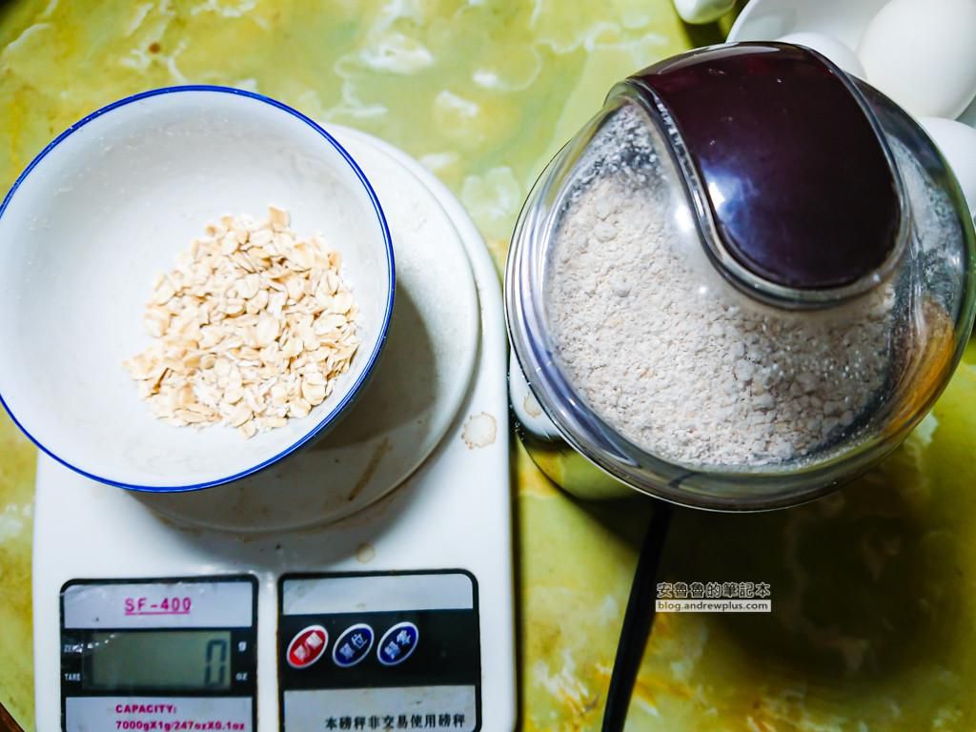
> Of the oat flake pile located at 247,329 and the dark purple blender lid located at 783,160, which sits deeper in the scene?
The oat flake pile
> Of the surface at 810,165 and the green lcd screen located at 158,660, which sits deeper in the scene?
The green lcd screen located at 158,660
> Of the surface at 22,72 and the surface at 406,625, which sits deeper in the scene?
The surface at 22,72
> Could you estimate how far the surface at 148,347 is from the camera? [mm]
Approximately 392 mm
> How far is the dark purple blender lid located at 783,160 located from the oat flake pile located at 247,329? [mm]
Approximately 175 mm
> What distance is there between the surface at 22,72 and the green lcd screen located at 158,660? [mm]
Approximately 222 mm
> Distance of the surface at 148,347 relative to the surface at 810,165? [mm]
Approximately 214 mm
